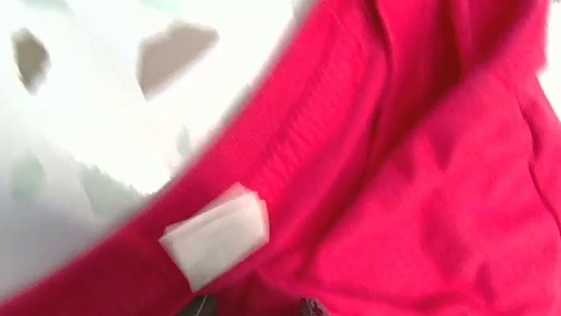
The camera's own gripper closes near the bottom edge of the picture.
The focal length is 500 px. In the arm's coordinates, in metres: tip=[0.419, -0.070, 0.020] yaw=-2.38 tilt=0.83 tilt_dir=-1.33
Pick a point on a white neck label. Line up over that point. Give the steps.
White neck label: at (214, 235)
Going straight down, the gripper lands at: (246, 301)
Gap right in the image ≈ -0.010 m
Gap up in the image ≈ 0.021 m
Image right, in the arm's axes = (cos(yaw), sin(yaw)) = (cos(-2.38), sin(-2.38)) = (-0.724, -0.690)
Image up, in the arm's axes = (-sin(yaw), cos(yaw)) = (0.690, -0.724)
Move = gap right × image right + gap up × image up = -0.010 × (-0.724, -0.690) + 0.021 × (0.690, -0.724) = (0.022, -0.008) m
New position = tip + move = (0.419, -0.070) + (0.022, -0.008) = (0.441, -0.078) m
Length of the move = √(0.022² + (-0.008)²) = 0.023 m
Lined up before moving (within 0.02 m)? 0.023 ≥ 0.02, so no
